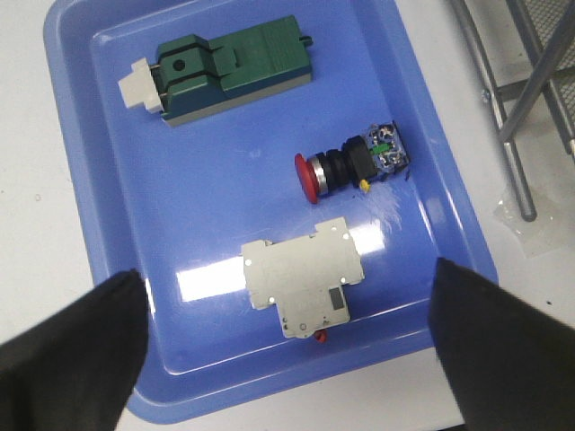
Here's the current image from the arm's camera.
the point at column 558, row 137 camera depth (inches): 13.3
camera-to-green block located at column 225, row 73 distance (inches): 13.0
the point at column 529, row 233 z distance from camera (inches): 12.9
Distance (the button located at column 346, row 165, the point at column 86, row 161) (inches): 7.6
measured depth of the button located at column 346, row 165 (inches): 12.5
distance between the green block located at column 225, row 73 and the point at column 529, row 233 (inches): 10.0
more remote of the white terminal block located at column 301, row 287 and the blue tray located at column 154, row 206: blue tray
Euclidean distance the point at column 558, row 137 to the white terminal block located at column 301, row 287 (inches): 9.0
